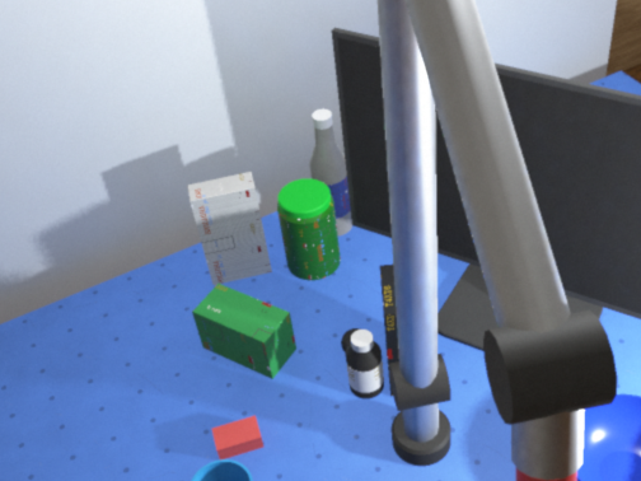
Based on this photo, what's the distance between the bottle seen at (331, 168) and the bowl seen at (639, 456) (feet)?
About 2.0 ft.
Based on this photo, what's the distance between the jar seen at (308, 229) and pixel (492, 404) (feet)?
About 1.2 ft.
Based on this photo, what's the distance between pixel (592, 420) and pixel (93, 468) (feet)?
About 2.2 ft.
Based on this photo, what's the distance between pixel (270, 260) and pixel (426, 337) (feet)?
About 1.7 ft.
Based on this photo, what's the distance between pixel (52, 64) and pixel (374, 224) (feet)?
About 1.7 ft.
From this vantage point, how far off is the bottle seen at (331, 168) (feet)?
About 4.5 ft.
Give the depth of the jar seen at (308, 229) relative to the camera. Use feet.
About 4.3 ft.
